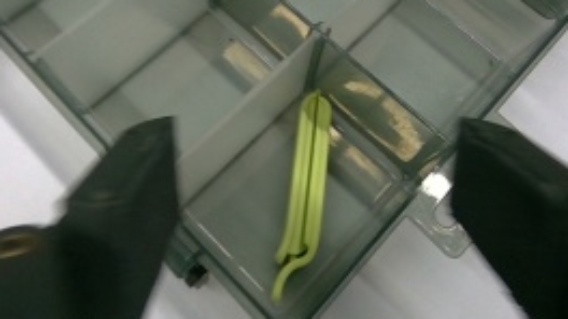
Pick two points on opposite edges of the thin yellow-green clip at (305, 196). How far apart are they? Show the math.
Real size ≈ 6.1 cm
Edges: (293, 275), (322, 96)
Size in the image = √((322 - 293)² + (275 - 96)²) = 181 px
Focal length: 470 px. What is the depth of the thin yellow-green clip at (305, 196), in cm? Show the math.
Distance from the camera = focal length · real size / size in the image = 470 · 6.1 / 181 = 15.8 cm
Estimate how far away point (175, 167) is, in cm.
9.0
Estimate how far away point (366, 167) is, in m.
0.162
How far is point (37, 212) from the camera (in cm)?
15.2
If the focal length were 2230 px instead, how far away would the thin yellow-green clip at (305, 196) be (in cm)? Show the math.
Distance from the camera = focal length · real size / size in the image = 2230 · 6.1 / 181 = 75.2 cm
